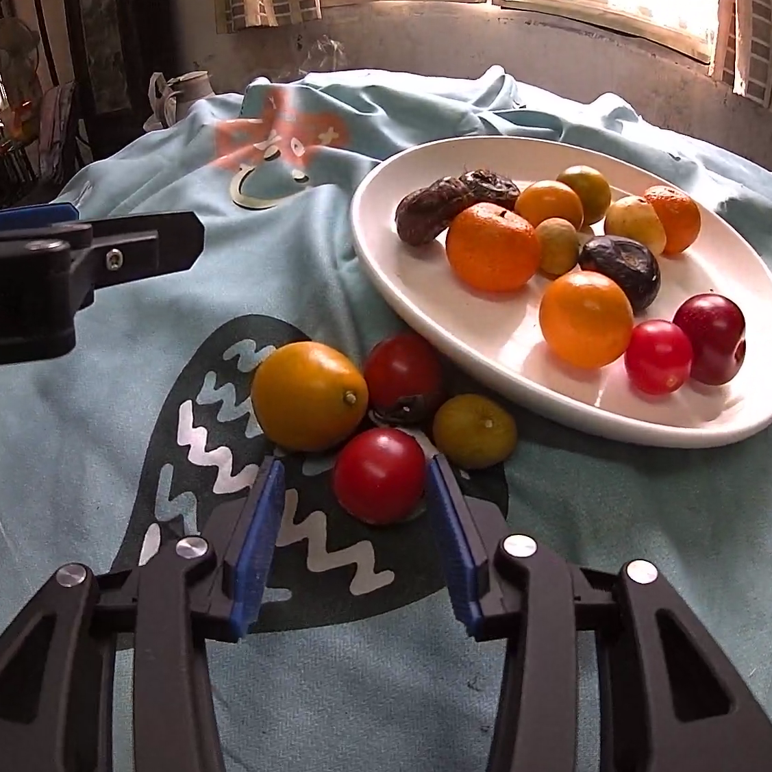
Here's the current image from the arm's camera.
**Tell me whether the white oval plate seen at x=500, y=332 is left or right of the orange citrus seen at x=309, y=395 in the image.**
right

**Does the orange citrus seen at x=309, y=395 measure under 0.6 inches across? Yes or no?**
no

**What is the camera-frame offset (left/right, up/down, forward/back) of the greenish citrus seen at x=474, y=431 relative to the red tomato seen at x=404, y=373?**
right 0.8 inches, down 0.7 inches, back 0.6 inches

